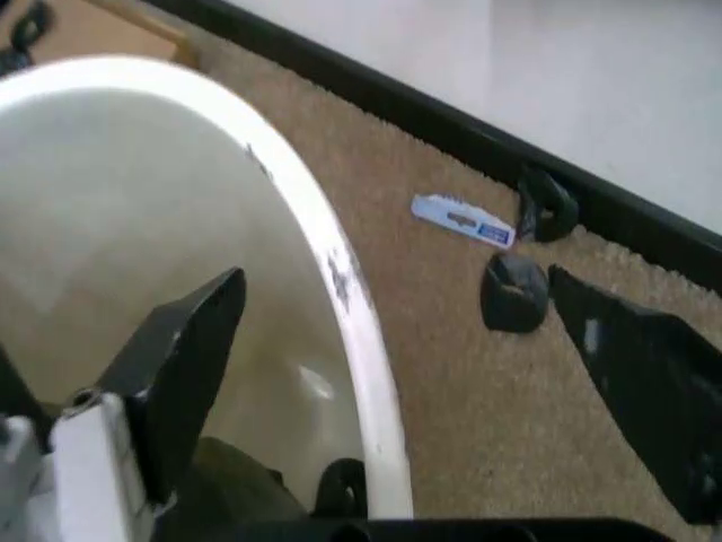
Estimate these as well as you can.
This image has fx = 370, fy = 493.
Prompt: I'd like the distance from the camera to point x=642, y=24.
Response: Point x=642, y=24 has a depth from the camera of 22.4 cm.

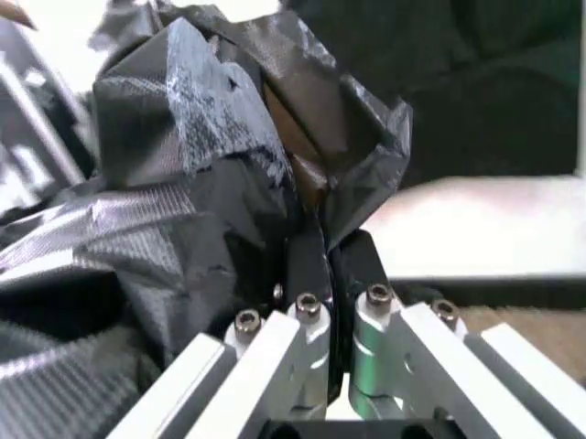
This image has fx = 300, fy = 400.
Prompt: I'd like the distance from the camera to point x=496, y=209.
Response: Point x=496, y=209 has a depth from the camera of 43.3 cm.

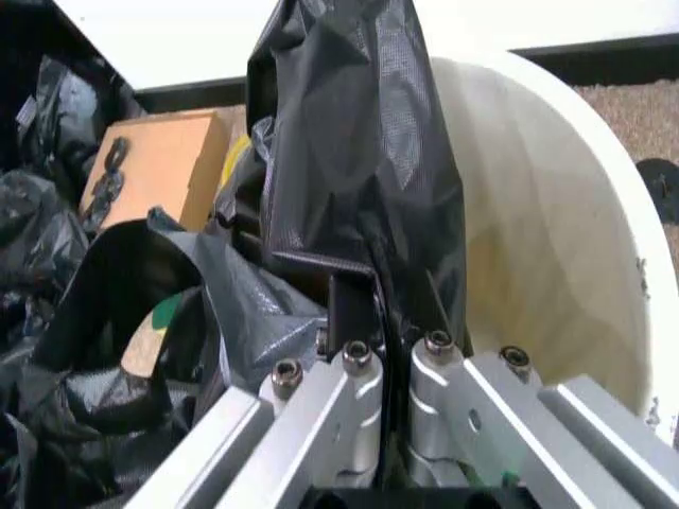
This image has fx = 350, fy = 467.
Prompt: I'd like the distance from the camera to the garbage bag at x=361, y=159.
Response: The garbage bag at x=361, y=159 has a depth from the camera of 13.0 cm.

